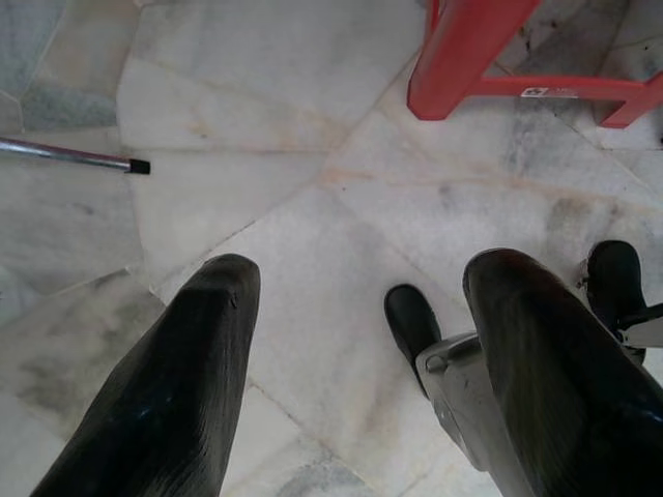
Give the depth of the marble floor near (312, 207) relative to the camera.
It's roughly 0.671 metres from the lens.

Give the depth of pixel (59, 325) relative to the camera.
It's roughly 0.703 metres from the lens.

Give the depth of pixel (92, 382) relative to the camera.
It's roughly 0.704 metres from the lens.

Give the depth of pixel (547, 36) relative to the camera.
It's roughly 0.644 metres from the lens.

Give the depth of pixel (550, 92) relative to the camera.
It's roughly 0.541 metres from the lens.

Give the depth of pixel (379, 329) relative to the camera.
It's roughly 0.669 metres from the lens.

